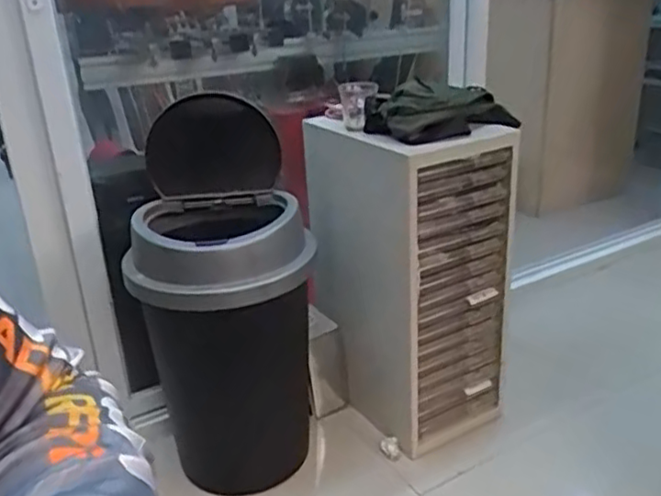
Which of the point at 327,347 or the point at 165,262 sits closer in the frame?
the point at 165,262

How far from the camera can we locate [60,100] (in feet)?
3.905

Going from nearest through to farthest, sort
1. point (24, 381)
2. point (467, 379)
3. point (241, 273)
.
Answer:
point (24, 381) → point (241, 273) → point (467, 379)

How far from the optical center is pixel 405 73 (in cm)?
252.3

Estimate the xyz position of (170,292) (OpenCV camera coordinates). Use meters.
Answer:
(-0.295, 0.082, 1.203)

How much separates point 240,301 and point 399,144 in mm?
411

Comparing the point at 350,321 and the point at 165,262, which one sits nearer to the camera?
the point at 165,262

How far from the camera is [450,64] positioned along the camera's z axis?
161.1 centimetres

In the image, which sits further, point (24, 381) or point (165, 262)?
point (165, 262)

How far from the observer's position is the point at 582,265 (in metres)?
2.229

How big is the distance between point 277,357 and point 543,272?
3.732 ft

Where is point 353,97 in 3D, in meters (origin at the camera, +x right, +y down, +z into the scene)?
(0.048, -0.305, 1.327)

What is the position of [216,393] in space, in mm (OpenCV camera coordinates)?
(-238, 303, 1360)

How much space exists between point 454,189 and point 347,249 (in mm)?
278

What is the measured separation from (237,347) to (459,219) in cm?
51.6

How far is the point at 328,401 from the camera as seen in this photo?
167.1cm

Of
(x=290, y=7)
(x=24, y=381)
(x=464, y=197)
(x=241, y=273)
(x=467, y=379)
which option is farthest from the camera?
(x=290, y=7)

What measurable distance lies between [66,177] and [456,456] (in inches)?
40.68

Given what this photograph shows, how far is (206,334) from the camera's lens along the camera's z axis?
4.297ft

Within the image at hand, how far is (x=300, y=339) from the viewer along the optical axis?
1.246m

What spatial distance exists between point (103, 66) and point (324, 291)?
846mm

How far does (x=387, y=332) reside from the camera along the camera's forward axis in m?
1.412

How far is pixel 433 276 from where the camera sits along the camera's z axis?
1.321 meters
